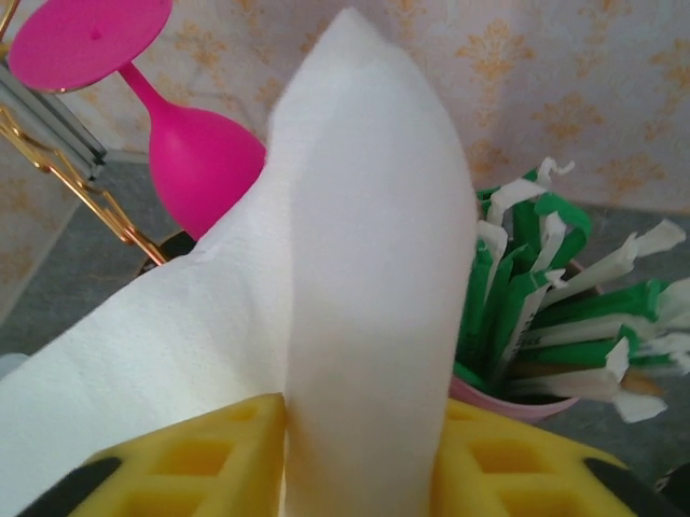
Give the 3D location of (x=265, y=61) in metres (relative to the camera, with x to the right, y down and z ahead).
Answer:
(-0.083, -0.191, 0.416)

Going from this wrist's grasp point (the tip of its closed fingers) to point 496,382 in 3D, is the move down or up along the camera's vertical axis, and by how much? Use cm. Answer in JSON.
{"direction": "down", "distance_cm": 4.5}

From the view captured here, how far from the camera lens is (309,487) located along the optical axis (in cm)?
8.5

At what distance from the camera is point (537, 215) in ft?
0.702

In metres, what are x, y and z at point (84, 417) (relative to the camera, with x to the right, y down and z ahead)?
(-0.068, 0.042, 0.108)

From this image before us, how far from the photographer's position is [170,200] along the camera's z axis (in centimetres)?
26.3

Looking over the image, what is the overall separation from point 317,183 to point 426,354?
0.147 ft

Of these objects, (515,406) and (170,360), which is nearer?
(170,360)

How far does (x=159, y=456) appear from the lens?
0.216 ft

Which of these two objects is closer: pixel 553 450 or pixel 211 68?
pixel 553 450

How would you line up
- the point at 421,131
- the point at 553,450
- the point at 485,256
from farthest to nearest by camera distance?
the point at 485,256
the point at 421,131
the point at 553,450

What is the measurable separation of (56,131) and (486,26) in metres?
0.583

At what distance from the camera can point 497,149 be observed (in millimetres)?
429

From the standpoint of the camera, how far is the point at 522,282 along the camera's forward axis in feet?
0.643

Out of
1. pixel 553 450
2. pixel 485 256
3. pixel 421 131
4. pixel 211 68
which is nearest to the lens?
pixel 553 450

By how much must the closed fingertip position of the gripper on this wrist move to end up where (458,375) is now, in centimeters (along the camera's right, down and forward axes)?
(6.0, 3.1, 13.7)

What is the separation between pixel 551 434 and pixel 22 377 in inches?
4.87

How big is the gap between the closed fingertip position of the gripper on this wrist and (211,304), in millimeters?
46

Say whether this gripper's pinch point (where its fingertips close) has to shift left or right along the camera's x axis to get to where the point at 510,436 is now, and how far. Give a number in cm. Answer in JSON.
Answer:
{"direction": "right", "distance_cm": 2.7}

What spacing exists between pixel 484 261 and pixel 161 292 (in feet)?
0.442

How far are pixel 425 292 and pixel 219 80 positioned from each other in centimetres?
45.1

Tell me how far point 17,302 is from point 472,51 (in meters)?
0.580

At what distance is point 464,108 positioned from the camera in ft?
1.303

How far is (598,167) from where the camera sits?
41.1 centimetres

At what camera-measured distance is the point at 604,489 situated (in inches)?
2.21

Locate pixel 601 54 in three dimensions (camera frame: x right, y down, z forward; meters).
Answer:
(0.192, -0.153, 0.318)

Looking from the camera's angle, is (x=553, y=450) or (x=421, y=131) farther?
(x=421, y=131)
